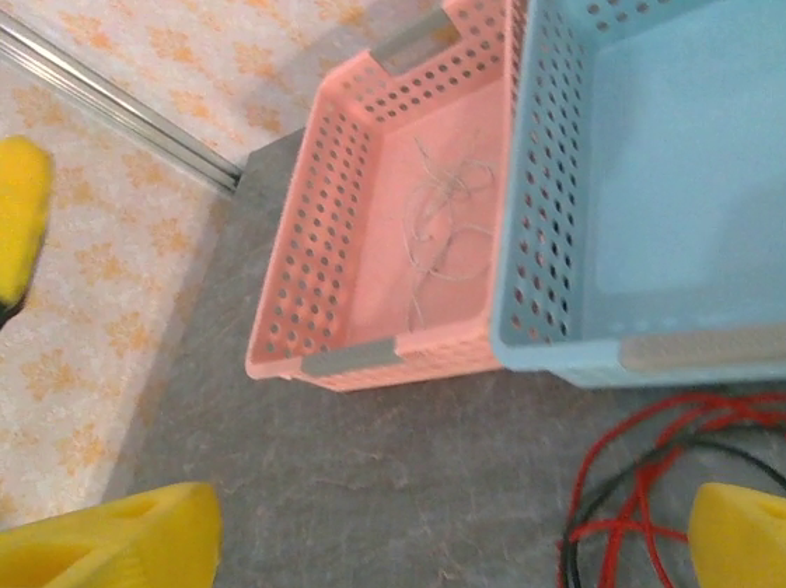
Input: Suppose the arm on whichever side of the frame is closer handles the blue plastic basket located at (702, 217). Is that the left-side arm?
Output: no
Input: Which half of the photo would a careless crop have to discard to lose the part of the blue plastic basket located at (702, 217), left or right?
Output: right
